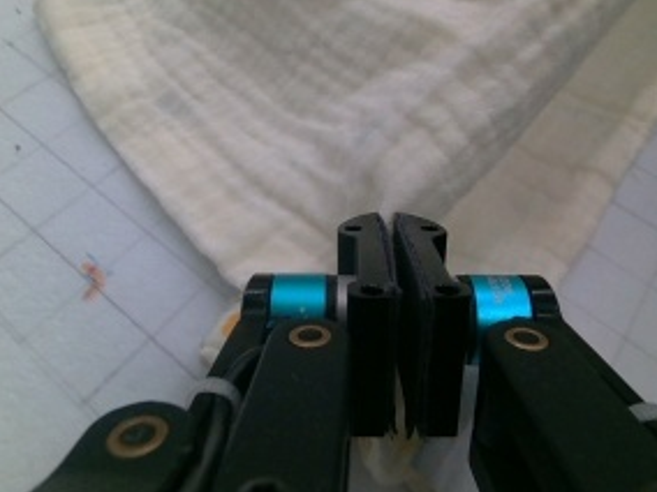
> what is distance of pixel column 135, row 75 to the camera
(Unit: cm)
Roughly 16.8 cm.
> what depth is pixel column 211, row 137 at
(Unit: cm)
Roughly 15.4 cm.
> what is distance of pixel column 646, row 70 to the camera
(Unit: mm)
Roughly 186 mm.
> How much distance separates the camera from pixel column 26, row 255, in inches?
Roughly 5.4 in.
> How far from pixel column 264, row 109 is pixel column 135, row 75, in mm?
Roughly 47 mm.
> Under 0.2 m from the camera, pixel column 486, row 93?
Yep.
